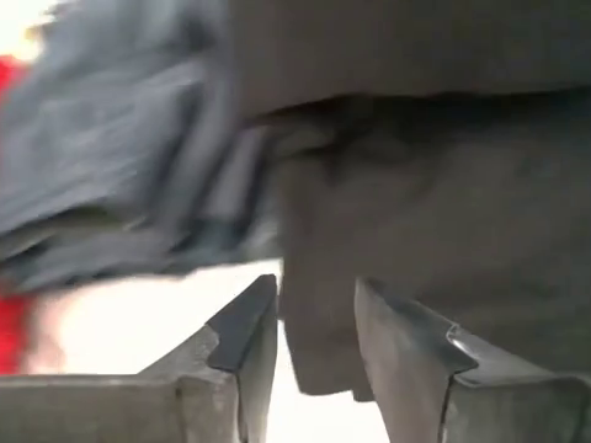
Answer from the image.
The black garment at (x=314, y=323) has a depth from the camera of 22.3 centimetres.
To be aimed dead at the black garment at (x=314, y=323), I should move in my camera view down.
